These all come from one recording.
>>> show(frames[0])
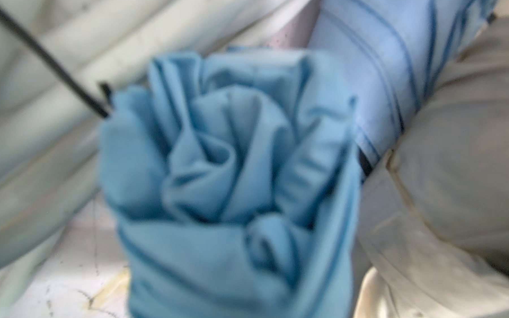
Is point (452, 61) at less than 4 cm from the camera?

No

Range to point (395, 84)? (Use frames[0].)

7.6 cm

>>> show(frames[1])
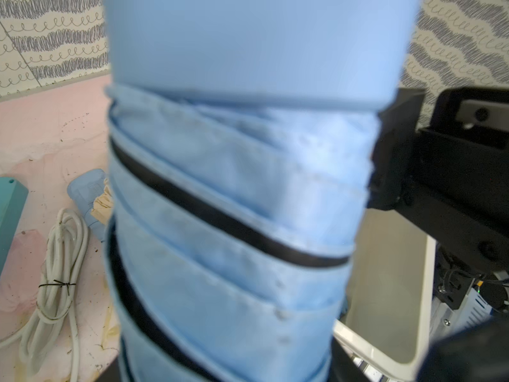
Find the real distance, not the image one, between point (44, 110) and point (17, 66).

9.8 cm

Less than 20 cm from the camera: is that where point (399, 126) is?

Yes

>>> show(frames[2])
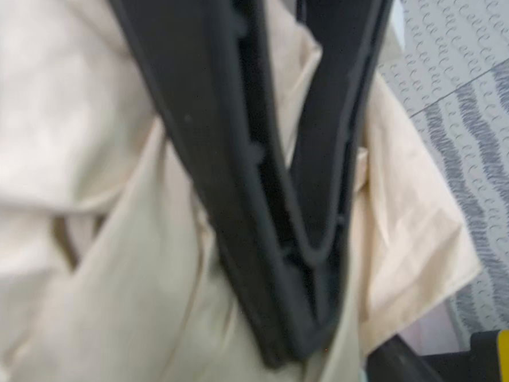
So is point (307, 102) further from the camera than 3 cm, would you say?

Yes

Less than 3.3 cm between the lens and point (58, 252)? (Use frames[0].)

No

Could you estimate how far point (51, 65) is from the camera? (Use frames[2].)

4.4 cm

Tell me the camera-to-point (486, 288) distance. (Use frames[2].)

57.5 cm

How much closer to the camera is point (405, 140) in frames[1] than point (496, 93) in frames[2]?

42.0 cm

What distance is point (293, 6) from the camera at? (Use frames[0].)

6.5 cm

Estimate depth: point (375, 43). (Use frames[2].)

6.6 cm

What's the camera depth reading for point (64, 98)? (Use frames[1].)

40.8 cm

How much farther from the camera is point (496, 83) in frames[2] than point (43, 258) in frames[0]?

47.6 cm

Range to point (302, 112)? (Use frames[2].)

6.9 cm

